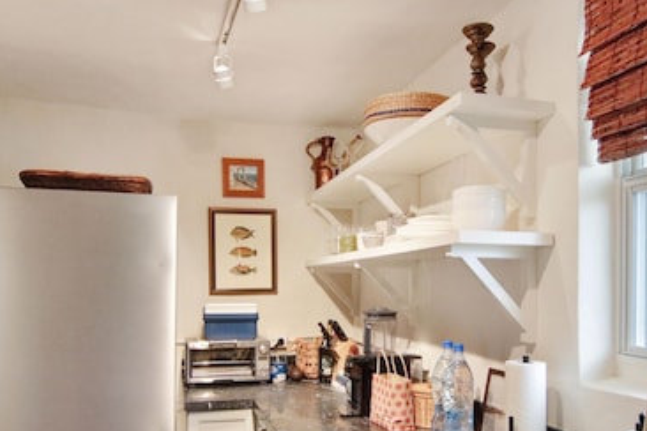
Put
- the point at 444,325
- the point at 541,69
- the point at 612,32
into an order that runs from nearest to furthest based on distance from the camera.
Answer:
the point at 612,32 → the point at 541,69 → the point at 444,325

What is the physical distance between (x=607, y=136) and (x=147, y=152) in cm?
238

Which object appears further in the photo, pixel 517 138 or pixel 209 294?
pixel 209 294

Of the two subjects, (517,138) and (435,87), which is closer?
(517,138)

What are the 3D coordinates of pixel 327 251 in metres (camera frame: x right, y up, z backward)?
(0.03, -0.21, -3.32)

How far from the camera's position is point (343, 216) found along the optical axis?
3.37m

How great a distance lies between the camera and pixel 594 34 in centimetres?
146

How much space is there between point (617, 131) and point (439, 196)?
102 centimetres

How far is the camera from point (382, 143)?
210 cm

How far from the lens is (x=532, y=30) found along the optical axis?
5.78 ft

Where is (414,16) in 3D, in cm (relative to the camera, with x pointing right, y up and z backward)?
(31, 66, -204)

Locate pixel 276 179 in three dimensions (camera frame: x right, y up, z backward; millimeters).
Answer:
(-255, 192, -3311)

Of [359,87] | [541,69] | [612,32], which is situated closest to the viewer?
[612,32]

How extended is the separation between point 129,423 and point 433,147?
5.14ft

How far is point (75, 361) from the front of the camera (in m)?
2.24

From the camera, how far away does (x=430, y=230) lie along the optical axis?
1745 millimetres

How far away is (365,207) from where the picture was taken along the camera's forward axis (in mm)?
3221

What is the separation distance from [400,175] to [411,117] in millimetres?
585

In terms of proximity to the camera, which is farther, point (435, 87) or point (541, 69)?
point (435, 87)

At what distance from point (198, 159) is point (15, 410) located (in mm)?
1545

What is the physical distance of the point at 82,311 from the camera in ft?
7.45

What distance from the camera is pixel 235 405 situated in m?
2.48

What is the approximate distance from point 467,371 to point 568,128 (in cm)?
79
